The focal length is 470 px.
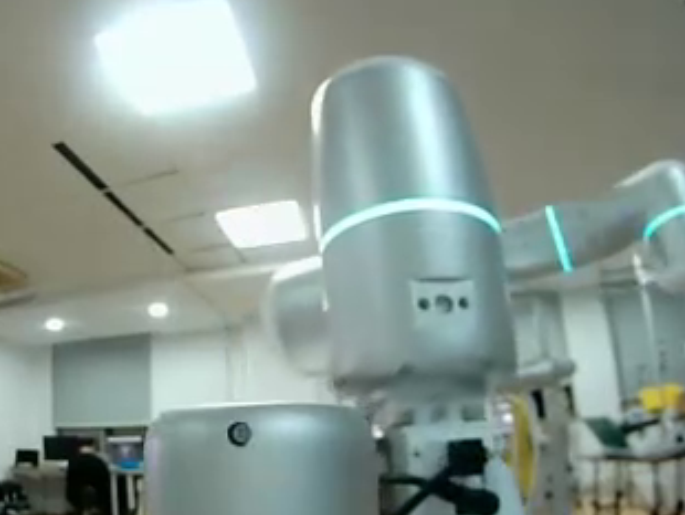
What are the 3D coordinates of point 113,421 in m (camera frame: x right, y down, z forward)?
(-2.611, 1.844, 4.681)

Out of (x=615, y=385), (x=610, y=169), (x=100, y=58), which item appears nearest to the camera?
(x=100, y=58)

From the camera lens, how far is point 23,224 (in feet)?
9.336

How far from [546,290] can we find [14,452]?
21.709 ft

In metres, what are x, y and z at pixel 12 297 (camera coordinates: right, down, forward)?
(-3.381, 0.305, 3.961)

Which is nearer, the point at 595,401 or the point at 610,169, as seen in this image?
the point at 610,169

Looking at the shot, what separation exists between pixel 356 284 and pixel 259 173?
284.1 cm

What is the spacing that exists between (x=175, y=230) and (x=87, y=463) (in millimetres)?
2865

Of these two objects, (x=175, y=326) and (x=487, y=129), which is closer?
(x=487, y=129)

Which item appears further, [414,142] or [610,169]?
[610,169]

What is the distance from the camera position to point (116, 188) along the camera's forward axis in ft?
9.078

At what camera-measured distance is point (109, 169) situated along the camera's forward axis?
8.467 ft

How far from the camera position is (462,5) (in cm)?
185.4

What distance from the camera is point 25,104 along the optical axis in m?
1.883

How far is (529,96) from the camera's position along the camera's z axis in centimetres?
244.9

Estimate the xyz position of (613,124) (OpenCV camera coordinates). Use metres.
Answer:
(1.811, -0.932, 2.666)

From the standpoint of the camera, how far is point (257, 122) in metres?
2.484

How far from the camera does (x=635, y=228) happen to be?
611 millimetres

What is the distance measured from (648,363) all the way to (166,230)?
16.016ft

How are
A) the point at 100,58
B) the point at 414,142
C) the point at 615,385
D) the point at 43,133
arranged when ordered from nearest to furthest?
the point at 414,142, the point at 100,58, the point at 43,133, the point at 615,385

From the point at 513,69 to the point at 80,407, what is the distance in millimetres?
5481

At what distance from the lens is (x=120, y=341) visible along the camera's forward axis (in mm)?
5075

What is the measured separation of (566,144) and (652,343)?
2497 millimetres
